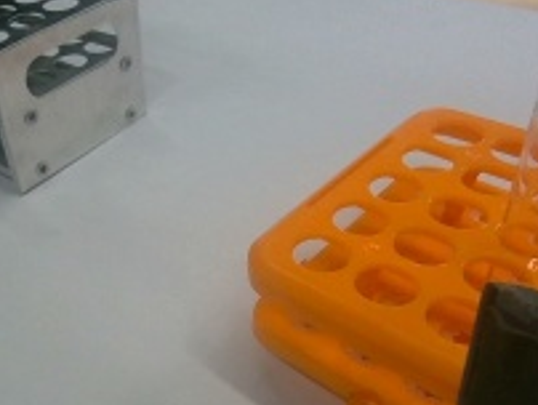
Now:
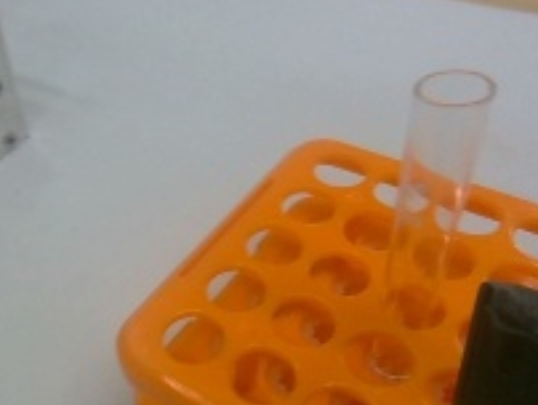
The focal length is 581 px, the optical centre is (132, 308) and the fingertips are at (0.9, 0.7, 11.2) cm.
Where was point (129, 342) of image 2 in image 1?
[261, 253]
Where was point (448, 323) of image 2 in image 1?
out of view
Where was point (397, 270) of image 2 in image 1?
[515, 211]
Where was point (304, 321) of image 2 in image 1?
[425, 246]
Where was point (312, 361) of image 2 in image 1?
[433, 276]
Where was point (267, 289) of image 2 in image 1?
[389, 220]
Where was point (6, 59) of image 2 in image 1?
[138, 39]
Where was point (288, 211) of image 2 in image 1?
[409, 163]
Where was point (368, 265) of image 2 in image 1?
[487, 206]
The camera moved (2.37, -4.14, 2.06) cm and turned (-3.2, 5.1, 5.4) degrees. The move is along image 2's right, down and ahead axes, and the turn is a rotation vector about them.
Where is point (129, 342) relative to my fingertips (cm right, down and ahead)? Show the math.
In image 1: (261, 253)
Lens distortion: small
Corrected for the turn = (261, 253) rotated by (3.2, -5.1, -5.4) degrees = (201, 212)
Disparity in y = 212 - 342 = -130 px
Pixels from centre = 212 - 308 = -96 px
Depth = (focal length × move down - pixels from centre × move ahead) / disparity = (581 × (-4.14) - (-96) × 2.06) / (-130) = (-2405.34 - (-197.76)) / (-130) = -2207.58 / (-130) = 17.0 cm
Right of the camera = (x - centre x) × depth / focal length = (129 - 132) × 17.0 / 581 = -0.1 cm
Down from the camera = (y - centre y) × depth / focal length = (342 - 308) × 17.0 / 581 = 1.0 cm
From the fingertips = (right, down, depth) - fingertips = (-0.1, 1.0, 17.0) - (0.9, 0.7, 11.2) = (-1.0, 0.3, 5.8) cm
Between the fingers? no
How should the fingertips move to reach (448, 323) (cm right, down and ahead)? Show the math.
In image 1: out of view, so can't triangulate
Depth ≈ 16.0 cm
Right of the camera = (x - centre x) × depth / focal length = (448 - 132) × 16.0 / 581 = 8.7 cm
Down from the camera = (y - centre y) × depth / focal length = (323 - 308) × 16.0 / 581 = 0.4 cm
From the fingertips = (right, down, depth) - fingertips = (8.7, 0.4, 16.0) - (0.9, 0.7, 11.2) = (7.8, -0.3, 4.8) cm
Between the fingers? no
